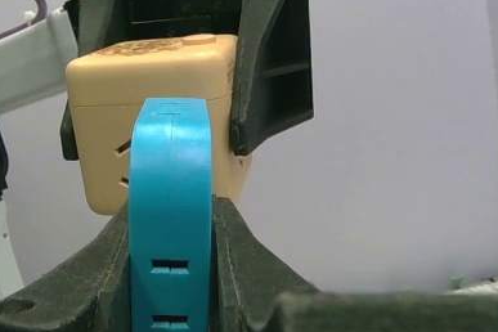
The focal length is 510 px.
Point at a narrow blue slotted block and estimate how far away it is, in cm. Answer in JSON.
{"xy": [170, 153], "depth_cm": 9.7}
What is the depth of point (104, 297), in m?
0.08
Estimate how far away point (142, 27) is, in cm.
24.6
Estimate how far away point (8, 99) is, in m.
0.40
